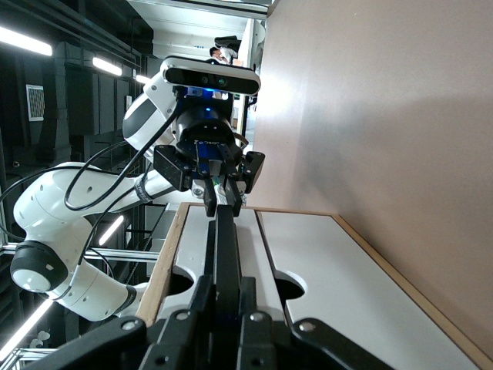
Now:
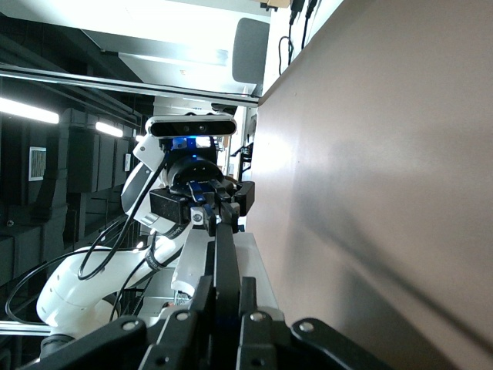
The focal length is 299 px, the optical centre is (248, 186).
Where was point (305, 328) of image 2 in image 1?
on the gripper
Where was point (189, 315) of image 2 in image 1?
on the gripper
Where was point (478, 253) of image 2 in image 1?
out of view
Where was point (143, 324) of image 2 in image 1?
on the gripper
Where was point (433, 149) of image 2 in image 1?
out of view
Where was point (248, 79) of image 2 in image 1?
out of view
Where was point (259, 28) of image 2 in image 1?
out of view
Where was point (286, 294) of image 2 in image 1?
[297, 192]
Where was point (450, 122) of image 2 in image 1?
out of view
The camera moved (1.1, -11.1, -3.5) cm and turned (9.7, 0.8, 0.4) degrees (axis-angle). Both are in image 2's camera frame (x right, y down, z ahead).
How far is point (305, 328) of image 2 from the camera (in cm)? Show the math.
In image 1: it moves with the camera, so can't triangulate
Depth by eye ~ 10.8 cm
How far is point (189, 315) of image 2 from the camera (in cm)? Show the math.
In image 1: it moves with the camera, so can't triangulate
Depth by eye ~ 11.8 cm
